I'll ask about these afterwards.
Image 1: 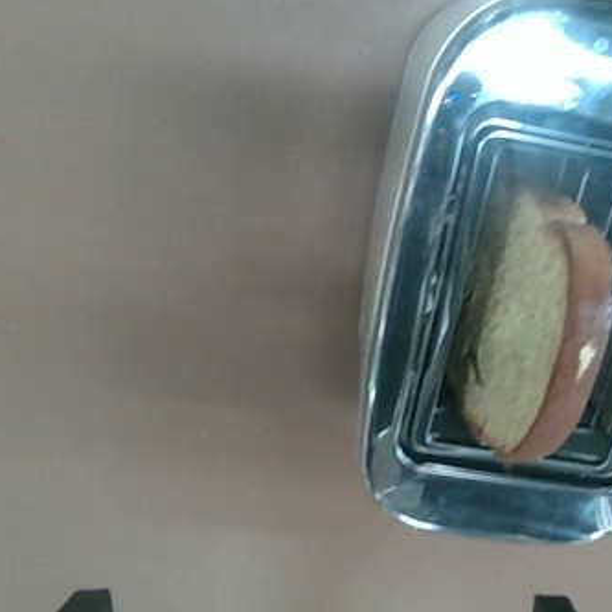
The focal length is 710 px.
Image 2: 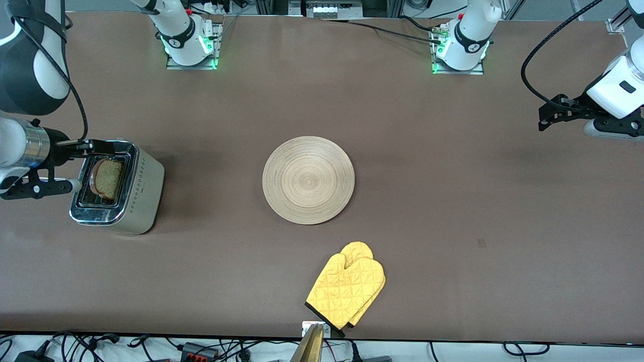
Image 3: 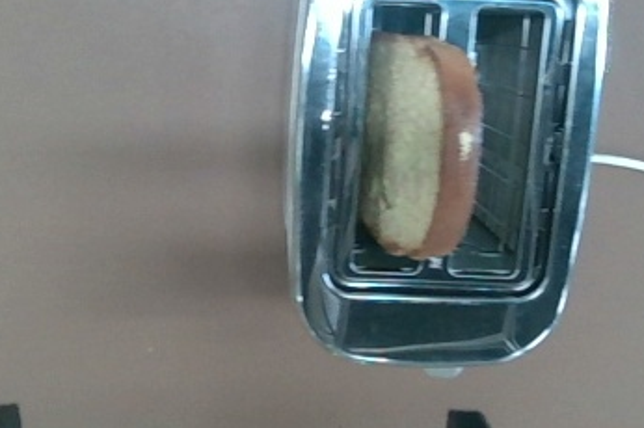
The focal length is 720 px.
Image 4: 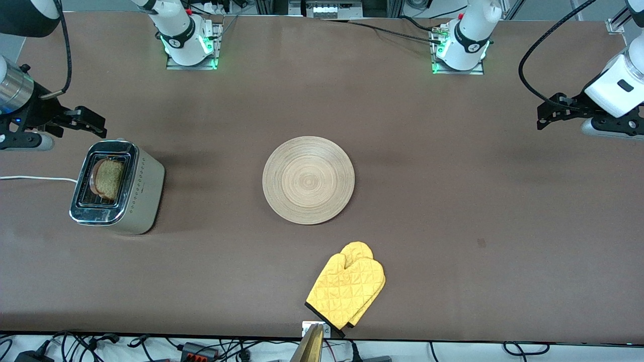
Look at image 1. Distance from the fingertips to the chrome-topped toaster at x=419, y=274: 6.7 inches.
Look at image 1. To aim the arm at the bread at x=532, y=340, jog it 2.8 inches right and 2.0 inches up.
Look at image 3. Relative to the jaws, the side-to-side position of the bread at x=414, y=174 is 2.8 inches right.
